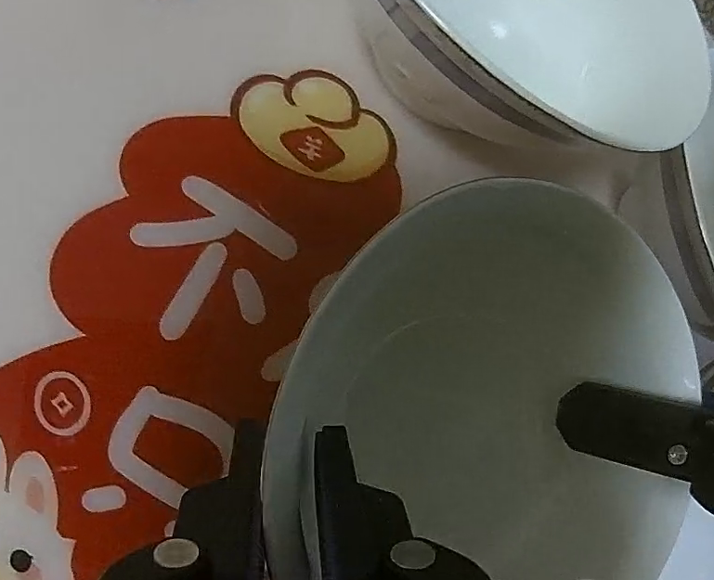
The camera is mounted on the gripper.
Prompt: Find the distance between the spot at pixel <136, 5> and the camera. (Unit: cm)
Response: Its depth is about 18.4 cm.

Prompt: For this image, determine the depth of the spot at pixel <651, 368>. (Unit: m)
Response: Depth: 0.161 m.

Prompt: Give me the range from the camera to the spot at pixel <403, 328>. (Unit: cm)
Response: The depth is 16.0 cm.

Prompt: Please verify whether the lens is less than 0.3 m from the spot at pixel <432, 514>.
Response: yes

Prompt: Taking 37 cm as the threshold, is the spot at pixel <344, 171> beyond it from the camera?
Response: no

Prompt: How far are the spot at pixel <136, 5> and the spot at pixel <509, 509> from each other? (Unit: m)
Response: 0.213 m or so.

